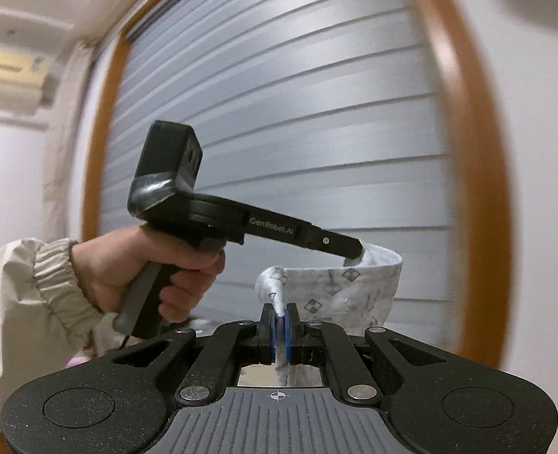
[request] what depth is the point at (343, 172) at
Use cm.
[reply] 48.9
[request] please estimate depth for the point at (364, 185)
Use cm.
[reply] 46.6
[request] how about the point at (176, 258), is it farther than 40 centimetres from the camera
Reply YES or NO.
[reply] NO
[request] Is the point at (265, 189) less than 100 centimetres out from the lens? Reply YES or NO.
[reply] YES
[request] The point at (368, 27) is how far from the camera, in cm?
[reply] 46.3
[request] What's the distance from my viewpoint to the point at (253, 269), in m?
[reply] 0.592
